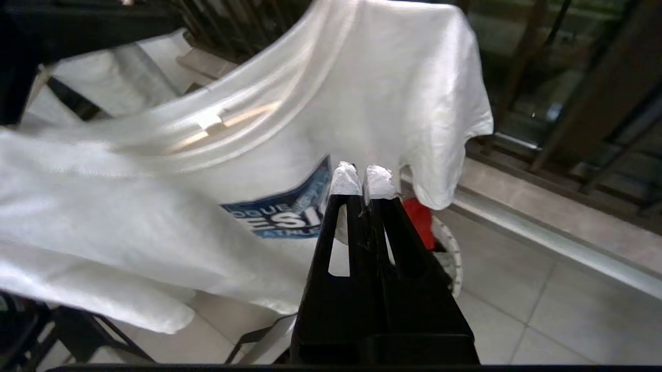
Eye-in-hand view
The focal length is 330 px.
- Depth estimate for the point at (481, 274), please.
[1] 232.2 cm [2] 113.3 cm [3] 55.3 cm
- [2]
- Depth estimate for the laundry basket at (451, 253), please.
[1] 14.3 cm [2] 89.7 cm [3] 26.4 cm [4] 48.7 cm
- [2]
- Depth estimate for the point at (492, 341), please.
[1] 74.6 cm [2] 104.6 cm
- [2]
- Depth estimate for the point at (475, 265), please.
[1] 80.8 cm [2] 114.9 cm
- [2]
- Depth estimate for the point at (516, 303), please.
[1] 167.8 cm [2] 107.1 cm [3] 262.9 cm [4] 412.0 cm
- [2]
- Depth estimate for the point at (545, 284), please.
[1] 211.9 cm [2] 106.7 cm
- [2]
